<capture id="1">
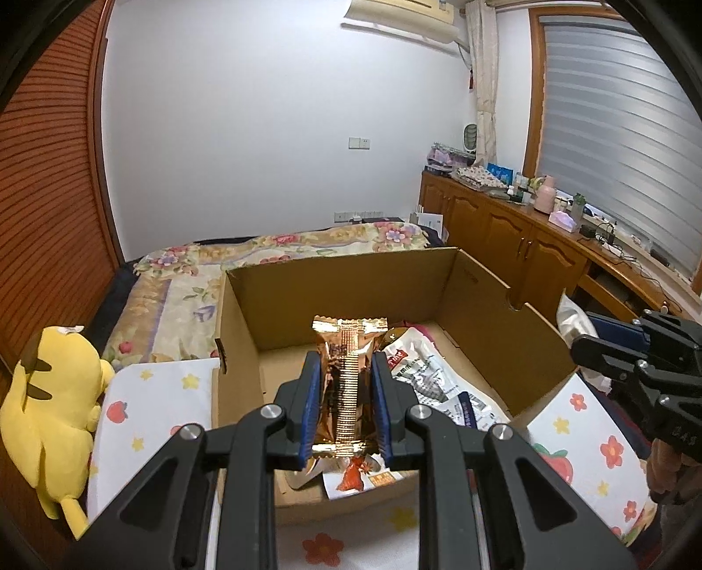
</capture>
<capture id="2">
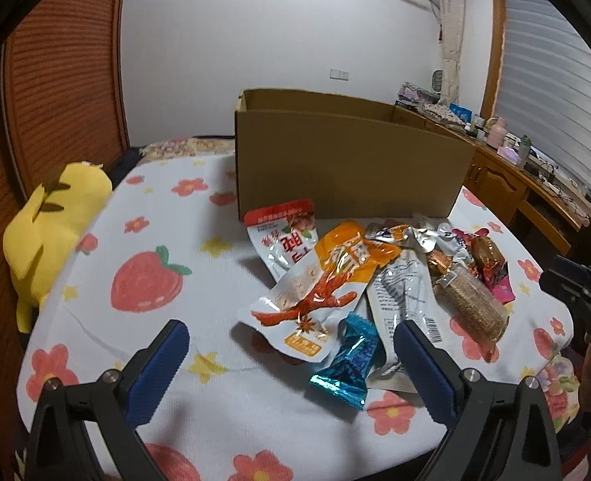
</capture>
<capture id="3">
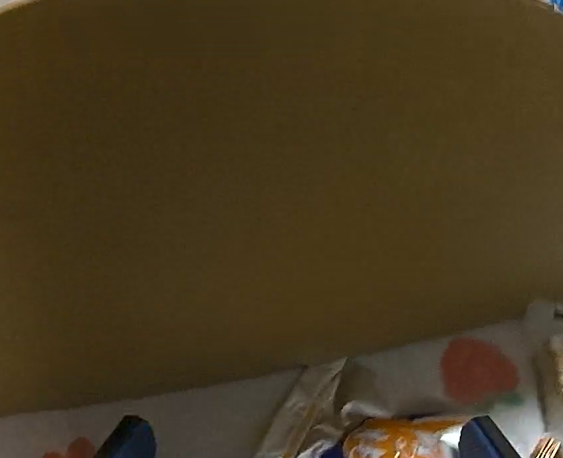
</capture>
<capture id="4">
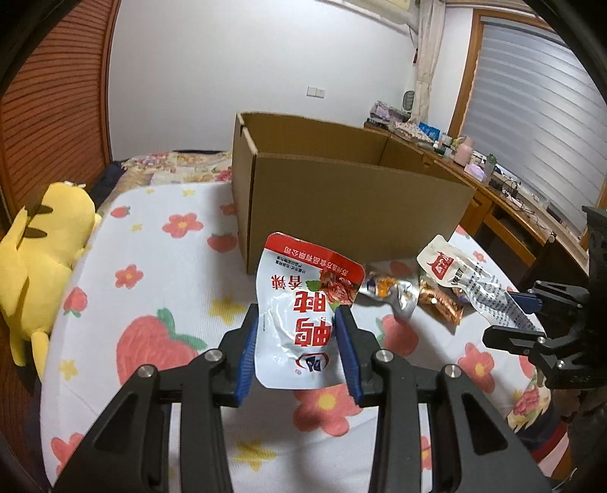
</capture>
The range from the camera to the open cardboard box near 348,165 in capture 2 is 0.25 metres.
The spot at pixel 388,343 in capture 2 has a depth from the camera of 0.15 metres.
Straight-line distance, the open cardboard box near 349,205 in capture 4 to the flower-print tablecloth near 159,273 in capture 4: 0.20 metres.
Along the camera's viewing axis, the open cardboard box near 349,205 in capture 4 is 0.20 metres out.
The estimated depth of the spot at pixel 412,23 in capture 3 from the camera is 0.06 metres.
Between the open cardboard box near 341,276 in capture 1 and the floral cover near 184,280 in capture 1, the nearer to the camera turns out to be the open cardboard box.
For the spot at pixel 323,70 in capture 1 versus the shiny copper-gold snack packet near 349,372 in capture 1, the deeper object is the spot at pixel 323,70 in capture 1.
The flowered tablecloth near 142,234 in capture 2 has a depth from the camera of 0.24 metres.
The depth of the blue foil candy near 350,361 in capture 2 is 0.14 metres.
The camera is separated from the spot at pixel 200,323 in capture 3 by 0.11 metres.
